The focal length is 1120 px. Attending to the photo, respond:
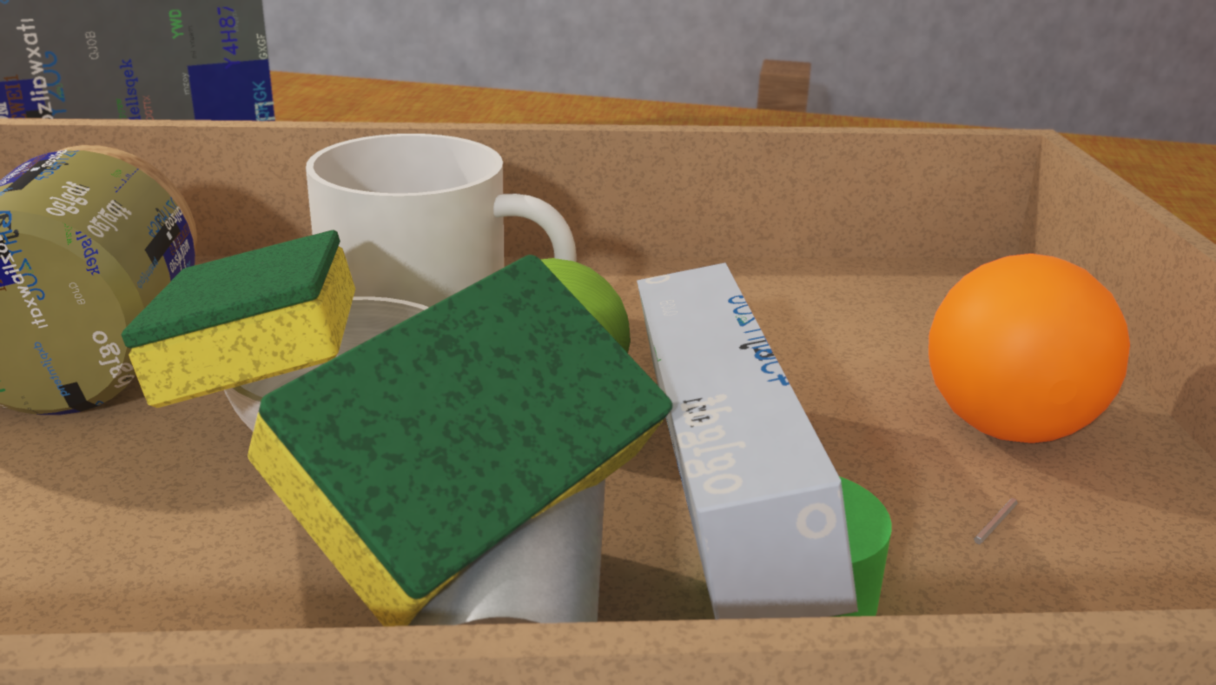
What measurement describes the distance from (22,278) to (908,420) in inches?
14.11

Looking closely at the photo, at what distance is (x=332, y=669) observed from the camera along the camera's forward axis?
242 millimetres

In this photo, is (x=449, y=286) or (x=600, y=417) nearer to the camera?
(x=600, y=417)

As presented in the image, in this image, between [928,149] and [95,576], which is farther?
[928,149]

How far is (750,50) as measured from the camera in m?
2.98

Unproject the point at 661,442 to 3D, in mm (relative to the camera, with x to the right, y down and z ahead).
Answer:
(22, 41, 456)

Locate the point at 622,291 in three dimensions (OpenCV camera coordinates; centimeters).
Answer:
(0.7, -2.6, 58.5)

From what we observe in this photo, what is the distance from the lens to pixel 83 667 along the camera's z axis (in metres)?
0.24

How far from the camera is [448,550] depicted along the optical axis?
285mm

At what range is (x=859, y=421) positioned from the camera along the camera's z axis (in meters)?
0.48

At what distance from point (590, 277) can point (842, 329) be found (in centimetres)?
16.0

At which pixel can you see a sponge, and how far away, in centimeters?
(242,320), 36.1 centimeters

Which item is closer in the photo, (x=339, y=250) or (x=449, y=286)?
(x=339, y=250)

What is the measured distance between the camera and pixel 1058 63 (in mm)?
3296

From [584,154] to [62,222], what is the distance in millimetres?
265

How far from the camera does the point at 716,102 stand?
3.01 m

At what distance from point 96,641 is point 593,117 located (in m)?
0.68

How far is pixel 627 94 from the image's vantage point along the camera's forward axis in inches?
115.02
